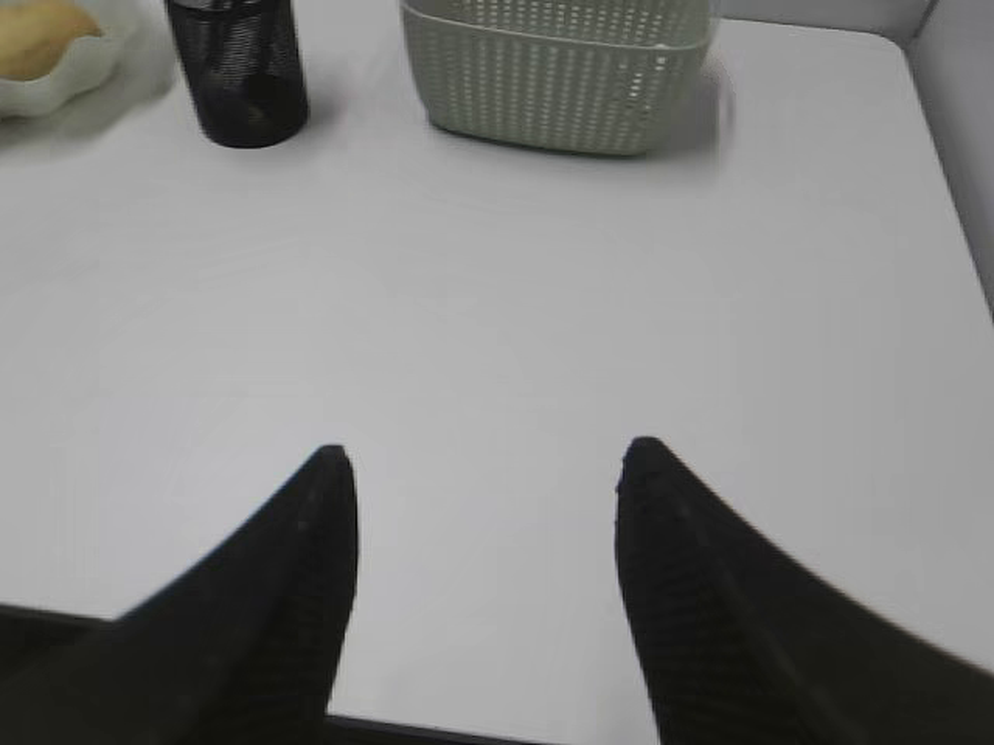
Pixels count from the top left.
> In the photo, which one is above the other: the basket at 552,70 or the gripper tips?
The basket at 552,70.
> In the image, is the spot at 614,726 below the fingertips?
Yes.
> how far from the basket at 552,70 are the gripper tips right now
About 39.5 cm.
